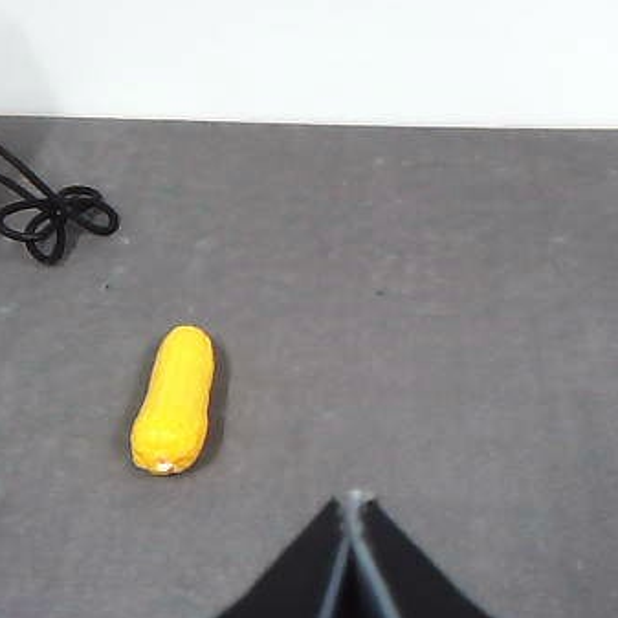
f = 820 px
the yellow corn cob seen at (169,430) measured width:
41 millimeters.
